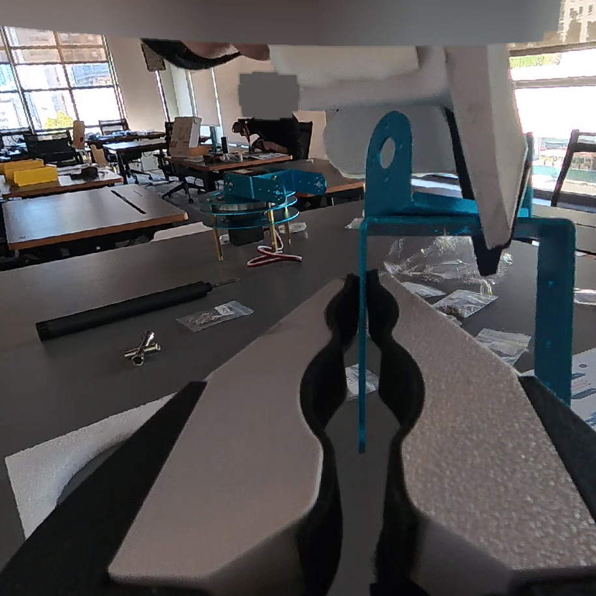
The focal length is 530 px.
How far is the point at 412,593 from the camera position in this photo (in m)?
0.203

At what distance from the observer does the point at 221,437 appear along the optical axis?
3.34 inches

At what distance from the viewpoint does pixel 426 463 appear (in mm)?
75

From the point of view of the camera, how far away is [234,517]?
0.071 m

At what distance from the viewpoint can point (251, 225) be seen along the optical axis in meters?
0.643

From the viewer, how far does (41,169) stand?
3953 millimetres

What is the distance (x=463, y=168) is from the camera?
0.546ft

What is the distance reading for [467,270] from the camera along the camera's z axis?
0.536 metres

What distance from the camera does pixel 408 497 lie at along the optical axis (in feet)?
0.231
